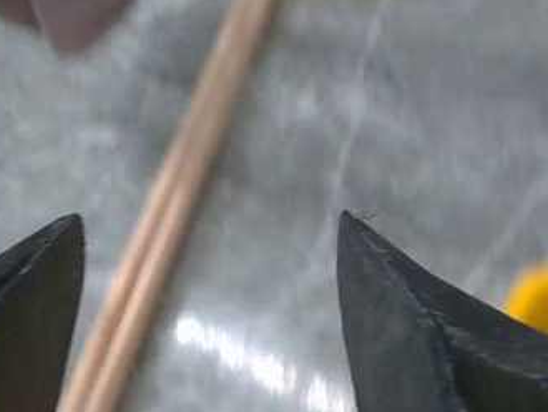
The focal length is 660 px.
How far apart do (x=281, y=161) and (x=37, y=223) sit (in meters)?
0.222

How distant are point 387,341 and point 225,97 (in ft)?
1.523

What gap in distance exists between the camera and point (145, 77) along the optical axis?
2.007 ft

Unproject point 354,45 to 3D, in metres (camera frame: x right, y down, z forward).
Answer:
(0.071, -0.142, 0.572)

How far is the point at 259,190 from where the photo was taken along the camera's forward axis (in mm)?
529

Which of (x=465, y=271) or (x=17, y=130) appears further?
(x=17, y=130)

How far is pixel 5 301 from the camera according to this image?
0.096 meters

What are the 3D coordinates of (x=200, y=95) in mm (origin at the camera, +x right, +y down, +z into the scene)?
(-61, -91, 527)

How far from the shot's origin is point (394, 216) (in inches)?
19.39

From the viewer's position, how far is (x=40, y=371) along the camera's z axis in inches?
4.51

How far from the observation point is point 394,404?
3.80 inches

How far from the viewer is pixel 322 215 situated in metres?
0.506

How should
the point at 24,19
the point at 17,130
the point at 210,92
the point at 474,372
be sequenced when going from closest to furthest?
the point at 474,372
the point at 24,19
the point at 210,92
the point at 17,130

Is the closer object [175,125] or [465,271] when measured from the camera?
[465,271]

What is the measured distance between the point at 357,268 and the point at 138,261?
14.68 inches

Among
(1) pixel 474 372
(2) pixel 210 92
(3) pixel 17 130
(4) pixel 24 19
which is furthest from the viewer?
(3) pixel 17 130

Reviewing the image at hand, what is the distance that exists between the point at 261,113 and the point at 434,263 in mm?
194

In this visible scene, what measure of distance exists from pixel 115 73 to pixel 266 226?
0.235 m

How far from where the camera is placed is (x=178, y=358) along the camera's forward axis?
0.482 metres

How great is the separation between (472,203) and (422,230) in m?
0.041

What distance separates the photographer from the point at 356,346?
0.125m

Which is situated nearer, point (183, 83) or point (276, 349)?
point (276, 349)

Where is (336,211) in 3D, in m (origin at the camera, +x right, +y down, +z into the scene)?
(0.047, 0.004, 0.505)
